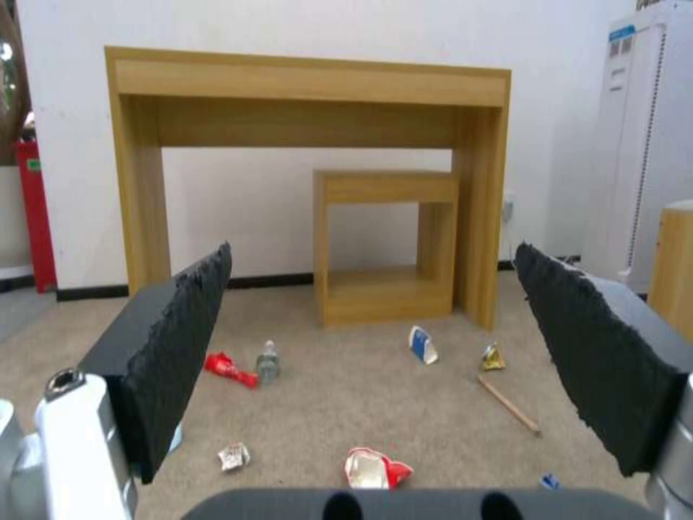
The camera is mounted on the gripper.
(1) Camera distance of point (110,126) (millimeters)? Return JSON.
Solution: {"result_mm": 1586}
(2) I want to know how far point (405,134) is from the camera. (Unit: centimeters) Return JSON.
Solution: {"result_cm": 158.3}
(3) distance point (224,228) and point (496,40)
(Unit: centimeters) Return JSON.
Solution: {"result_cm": 166.3}
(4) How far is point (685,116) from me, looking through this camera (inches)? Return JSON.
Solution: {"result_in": 59.7}
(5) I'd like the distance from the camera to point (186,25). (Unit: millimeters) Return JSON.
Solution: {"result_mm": 1592}
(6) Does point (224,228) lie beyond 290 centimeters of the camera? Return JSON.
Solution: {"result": false}
